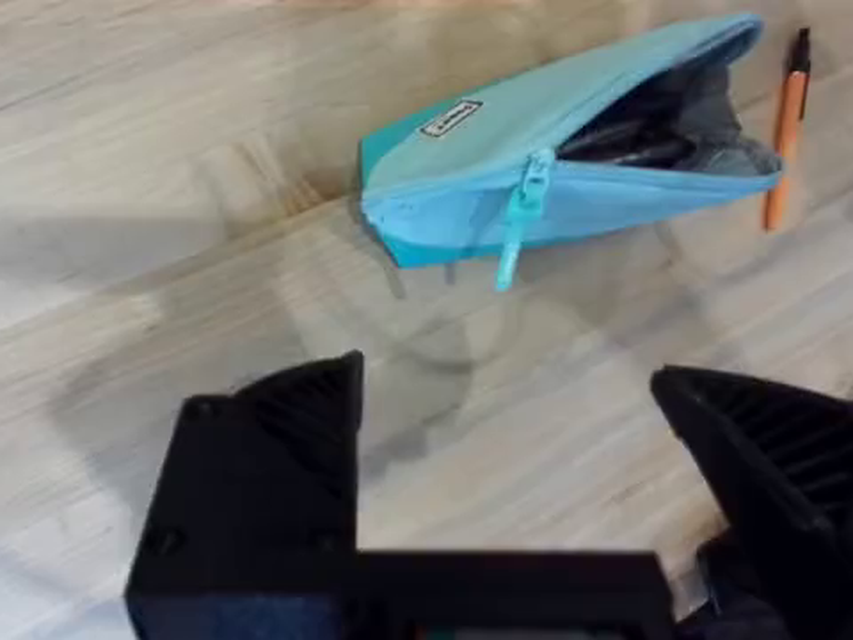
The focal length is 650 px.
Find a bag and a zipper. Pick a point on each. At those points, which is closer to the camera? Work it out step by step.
Bag: pixel (589, 148), depth ≈ 37.3 cm
Zipper: pixel (530, 194), depth ≈ 29.9 cm
Depths: 29.9 < 37.3
Closer: zipper
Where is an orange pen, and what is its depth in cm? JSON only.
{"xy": [793, 95], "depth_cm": 46.4}
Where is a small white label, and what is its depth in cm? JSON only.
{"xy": [450, 118], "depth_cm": 33.5}
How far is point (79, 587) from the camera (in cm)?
31.9
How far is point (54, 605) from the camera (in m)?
0.32
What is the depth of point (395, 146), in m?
0.34
